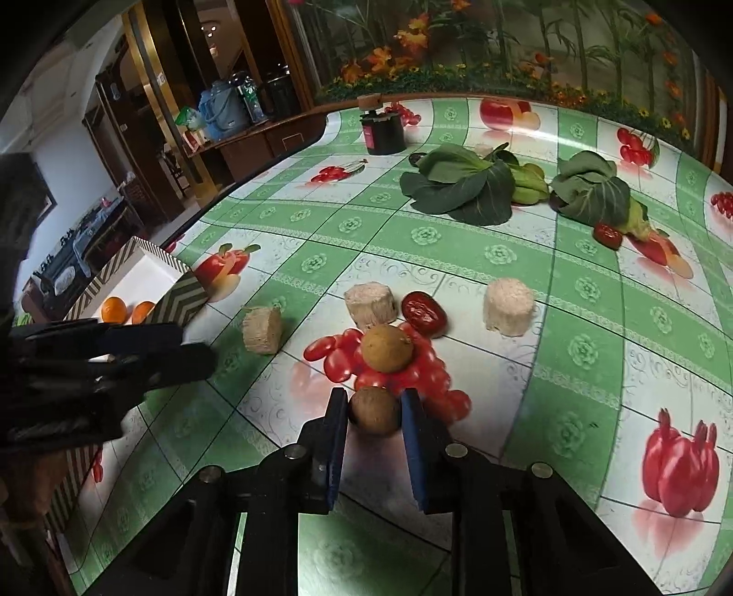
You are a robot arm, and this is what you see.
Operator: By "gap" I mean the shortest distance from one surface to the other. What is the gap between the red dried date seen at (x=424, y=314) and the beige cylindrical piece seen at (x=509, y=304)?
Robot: 2.2 centimeters
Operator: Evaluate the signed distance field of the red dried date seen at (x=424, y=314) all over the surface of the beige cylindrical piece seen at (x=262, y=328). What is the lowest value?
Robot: 7.2 centimeters
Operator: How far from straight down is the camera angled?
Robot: 44°
